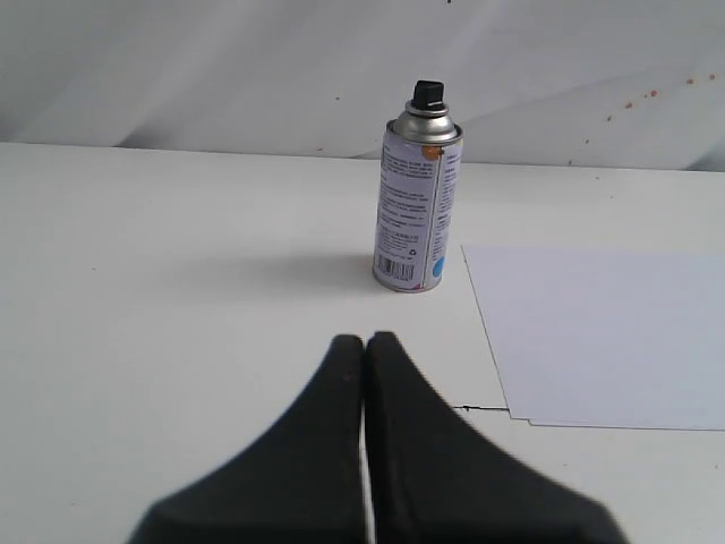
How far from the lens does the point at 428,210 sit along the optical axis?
0.42 metres

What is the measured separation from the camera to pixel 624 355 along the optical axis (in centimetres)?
40.7

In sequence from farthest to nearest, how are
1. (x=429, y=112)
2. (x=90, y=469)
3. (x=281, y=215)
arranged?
1. (x=281, y=215)
2. (x=429, y=112)
3. (x=90, y=469)

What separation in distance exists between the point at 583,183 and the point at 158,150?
20.17 inches

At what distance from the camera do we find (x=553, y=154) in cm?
69.6

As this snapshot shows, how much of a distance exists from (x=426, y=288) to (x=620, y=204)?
0.29 m

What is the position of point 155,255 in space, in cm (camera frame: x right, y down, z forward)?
(-17.8, 0.7, 48.7)

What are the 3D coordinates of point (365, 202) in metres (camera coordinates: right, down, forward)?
(0.005, -0.048, 0.594)

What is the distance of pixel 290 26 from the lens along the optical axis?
60.5 cm

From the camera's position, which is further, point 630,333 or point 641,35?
point 641,35

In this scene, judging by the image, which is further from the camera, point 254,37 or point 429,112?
point 254,37

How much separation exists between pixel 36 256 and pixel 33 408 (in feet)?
0.59

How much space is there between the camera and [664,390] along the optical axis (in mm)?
379

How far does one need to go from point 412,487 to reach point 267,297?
387 mm

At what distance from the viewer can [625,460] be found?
0.33 m

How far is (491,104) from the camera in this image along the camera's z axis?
658 millimetres

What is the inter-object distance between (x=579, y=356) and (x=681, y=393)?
0.217ft

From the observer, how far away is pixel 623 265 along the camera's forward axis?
0.51 metres

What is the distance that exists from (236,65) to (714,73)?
0.54 meters

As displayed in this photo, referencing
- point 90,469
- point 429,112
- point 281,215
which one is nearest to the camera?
point 90,469

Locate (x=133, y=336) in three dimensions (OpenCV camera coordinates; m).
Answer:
(-0.161, 0.063, 0.398)

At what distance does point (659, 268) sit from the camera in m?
0.51
